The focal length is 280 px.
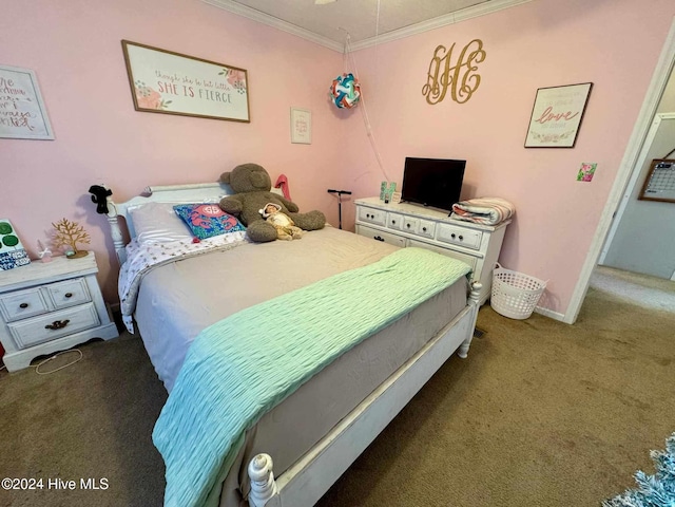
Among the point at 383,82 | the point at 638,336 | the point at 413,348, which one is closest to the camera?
the point at 413,348

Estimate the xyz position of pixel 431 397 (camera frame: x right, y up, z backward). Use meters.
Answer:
(0.56, -0.85, -1.63)

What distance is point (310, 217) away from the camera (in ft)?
8.11

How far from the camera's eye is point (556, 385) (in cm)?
173

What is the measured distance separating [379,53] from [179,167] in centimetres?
232

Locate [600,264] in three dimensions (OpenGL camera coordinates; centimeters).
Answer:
(342, -14, -360)

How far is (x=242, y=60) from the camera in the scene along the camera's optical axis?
96.9 inches

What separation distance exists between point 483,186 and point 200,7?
2743 mm

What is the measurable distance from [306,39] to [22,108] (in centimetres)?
233

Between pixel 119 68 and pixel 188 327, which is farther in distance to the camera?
pixel 119 68

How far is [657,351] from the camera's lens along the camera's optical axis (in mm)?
2025

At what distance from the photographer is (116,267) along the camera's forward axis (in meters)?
2.26

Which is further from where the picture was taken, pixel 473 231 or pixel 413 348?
pixel 473 231

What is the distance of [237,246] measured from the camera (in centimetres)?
205

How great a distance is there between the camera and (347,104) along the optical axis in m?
3.01

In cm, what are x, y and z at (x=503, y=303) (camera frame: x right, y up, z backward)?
(145, -44, -242)

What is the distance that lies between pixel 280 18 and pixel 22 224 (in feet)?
8.49

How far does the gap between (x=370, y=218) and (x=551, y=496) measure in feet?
7.57

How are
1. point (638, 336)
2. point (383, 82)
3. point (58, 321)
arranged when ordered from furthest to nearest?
point (383, 82), point (638, 336), point (58, 321)

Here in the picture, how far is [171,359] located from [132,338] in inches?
49.8

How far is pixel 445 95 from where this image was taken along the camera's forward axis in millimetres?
2582

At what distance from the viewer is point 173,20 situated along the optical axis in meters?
2.07

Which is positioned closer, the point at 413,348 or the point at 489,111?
the point at 413,348
